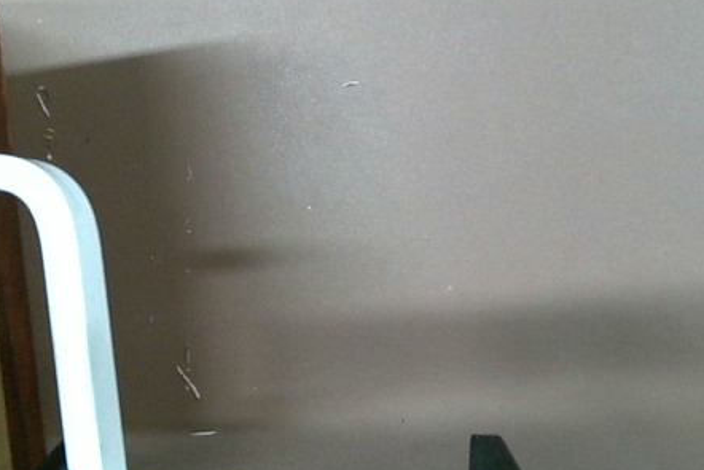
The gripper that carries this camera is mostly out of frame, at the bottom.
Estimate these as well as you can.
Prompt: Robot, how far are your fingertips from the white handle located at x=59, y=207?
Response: about 3.4 inches

